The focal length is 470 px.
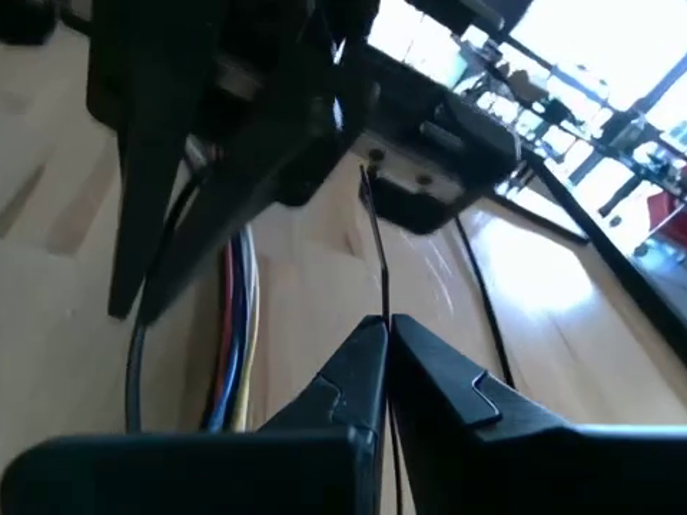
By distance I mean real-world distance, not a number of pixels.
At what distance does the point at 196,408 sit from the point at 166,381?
0.013 m

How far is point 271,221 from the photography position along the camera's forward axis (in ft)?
0.790

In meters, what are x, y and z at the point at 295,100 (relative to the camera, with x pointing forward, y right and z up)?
(0.122, -0.013, 0.041)

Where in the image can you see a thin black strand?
[381,258]

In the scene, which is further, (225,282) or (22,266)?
(225,282)

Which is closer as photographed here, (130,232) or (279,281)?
(130,232)

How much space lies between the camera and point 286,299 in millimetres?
204

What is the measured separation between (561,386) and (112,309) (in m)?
0.251

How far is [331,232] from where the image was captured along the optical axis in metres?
0.261

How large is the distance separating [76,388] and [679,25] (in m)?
3.732

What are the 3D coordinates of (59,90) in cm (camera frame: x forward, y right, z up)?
(23.1, -14.2, 8.3)

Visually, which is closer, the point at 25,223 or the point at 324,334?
the point at 25,223

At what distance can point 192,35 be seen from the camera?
11.1 cm

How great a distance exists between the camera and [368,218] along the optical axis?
0.294 m

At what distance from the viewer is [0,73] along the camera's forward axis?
0.715ft

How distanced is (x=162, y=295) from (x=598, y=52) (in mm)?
3600

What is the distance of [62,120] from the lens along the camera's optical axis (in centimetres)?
21.5

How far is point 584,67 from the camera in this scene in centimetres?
300.4
